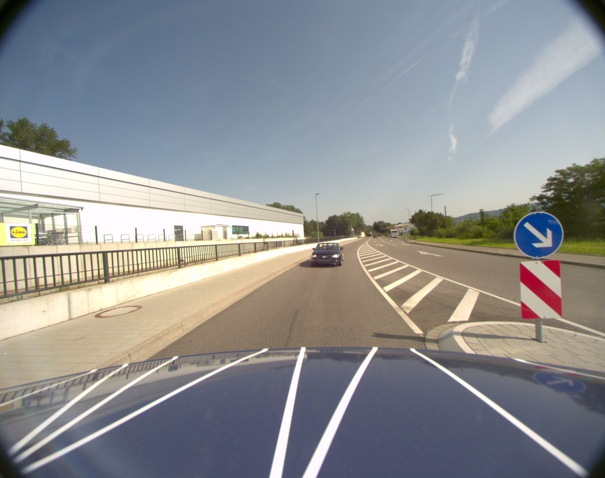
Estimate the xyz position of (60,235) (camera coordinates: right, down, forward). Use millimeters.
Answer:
(-15579, -403, 13594)

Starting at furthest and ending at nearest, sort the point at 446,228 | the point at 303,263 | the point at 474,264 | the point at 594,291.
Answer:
the point at 446,228 > the point at 303,263 > the point at 474,264 > the point at 594,291

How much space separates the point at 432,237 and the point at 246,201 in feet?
110

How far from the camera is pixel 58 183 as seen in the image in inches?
636

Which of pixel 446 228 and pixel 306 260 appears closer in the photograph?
pixel 306 260

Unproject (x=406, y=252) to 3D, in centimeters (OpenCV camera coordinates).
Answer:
(885, 99, 1836)

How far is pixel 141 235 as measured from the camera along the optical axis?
851 inches

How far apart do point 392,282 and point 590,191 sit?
22.2 m

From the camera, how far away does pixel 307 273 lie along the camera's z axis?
33.7 ft

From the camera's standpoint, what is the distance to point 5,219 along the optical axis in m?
13.9

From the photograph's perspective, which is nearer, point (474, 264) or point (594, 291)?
point (594, 291)

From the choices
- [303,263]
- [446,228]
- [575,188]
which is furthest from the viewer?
[446,228]

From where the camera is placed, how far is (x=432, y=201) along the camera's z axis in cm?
5193

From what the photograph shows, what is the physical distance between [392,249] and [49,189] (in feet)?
96.8

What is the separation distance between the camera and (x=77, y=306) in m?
4.44

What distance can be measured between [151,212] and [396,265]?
24.4m

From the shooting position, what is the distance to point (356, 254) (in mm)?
18965

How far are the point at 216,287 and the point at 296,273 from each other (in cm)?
414

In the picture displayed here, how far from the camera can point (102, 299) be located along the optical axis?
16.1 feet

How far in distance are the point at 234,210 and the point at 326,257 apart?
85.2 ft

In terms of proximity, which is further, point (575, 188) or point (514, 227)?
point (514, 227)

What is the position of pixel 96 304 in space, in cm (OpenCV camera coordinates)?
(-465, 142, 477)

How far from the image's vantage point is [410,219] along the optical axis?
61747 millimetres
